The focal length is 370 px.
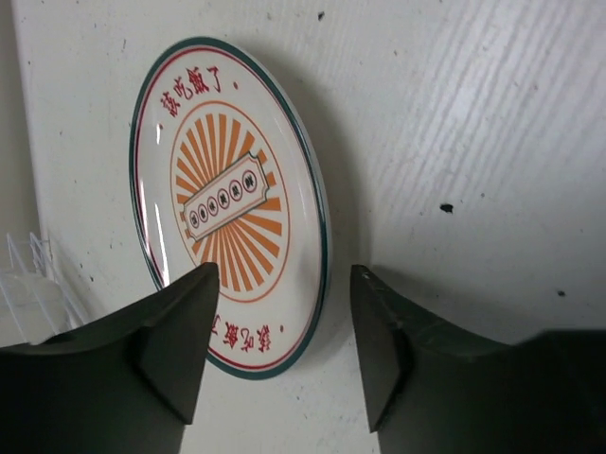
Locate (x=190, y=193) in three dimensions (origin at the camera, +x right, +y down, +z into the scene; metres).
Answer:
(-0.064, -0.023, 0.227)

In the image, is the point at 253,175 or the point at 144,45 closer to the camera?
the point at 253,175

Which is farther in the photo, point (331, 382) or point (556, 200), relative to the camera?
point (331, 382)

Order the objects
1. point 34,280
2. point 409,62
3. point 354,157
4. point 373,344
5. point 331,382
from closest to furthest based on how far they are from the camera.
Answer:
point 373,344 < point 409,62 < point 354,157 < point 331,382 < point 34,280

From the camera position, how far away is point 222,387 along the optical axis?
0.27 m

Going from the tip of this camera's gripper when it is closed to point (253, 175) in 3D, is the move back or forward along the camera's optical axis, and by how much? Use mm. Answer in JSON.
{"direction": "forward", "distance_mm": 32}

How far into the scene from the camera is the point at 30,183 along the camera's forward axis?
59.9cm

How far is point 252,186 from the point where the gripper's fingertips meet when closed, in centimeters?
5.4

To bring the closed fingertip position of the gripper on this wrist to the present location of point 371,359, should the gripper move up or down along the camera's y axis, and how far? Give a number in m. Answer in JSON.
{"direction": "down", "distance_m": 0.019}

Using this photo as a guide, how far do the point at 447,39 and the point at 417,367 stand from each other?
0.10m

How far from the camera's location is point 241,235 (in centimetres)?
19.9

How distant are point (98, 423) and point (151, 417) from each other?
0.02 meters

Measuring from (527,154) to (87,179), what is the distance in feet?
1.31

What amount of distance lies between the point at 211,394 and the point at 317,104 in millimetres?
230

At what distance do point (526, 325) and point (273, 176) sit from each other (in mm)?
114

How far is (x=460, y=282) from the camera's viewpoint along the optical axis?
0.410 feet

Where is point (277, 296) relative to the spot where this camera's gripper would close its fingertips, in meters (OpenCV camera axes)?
(-0.004, 0.017, 0.040)

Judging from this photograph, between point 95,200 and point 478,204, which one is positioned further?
point 95,200

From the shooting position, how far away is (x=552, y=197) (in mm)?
101

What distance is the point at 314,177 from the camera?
14.0 cm

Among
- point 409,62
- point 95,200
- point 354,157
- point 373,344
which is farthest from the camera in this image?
point 95,200

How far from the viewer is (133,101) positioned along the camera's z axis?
0.27m

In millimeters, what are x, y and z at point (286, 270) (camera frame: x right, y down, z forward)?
(-5, 19, 180)

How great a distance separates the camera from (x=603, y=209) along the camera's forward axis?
0.09m

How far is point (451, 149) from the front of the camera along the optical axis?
11.8 centimetres

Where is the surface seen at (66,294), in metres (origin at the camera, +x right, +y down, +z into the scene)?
(-0.318, 0.089, 0.511)

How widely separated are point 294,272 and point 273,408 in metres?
0.10
